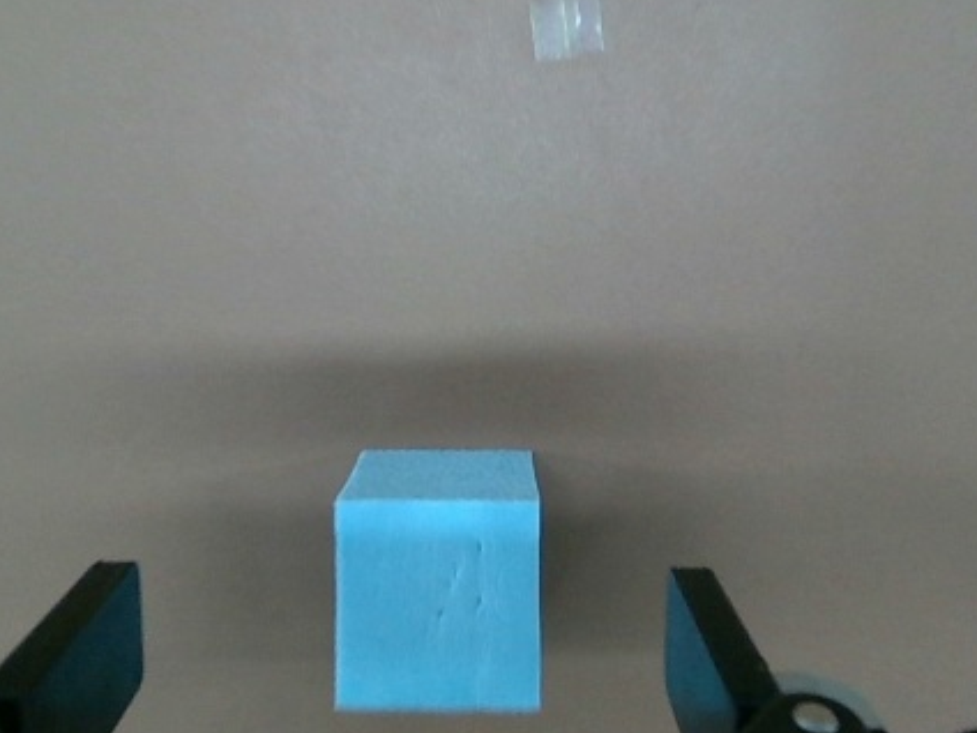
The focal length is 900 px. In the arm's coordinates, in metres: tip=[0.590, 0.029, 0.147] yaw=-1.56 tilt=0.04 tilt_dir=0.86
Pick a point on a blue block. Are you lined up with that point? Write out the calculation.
Blue block: at (438, 579)
Spot straight below the gripper: (446, 407)
Offset right in the image ≈ 0.002 m
Offset up in the image ≈ -0.029 m
Image right, in the arm's axes = (cos(yaw), sin(yaw)) = (cos(-1.56), sin(-1.56)) = (0.011, -1.000)
Image up, in the arm's axes = (-sin(yaw), cos(yaw)) = (1.000, 0.011)
Move = offset right × image right + offset up × image up = 0.002 × (0.011, -1.000) + (-0.029) × (1.000, 0.011) = (-0.029, -0.002) m
New position = tip + move = (0.590, 0.029) + (-0.029, -0.002) = (0.561, 0.027) m
Distance to move = √((-0.029)² + (-0.002)²) = 0.029 m
Lined up (within 0.02 m)? 0.029 ≥ 0.02, so no
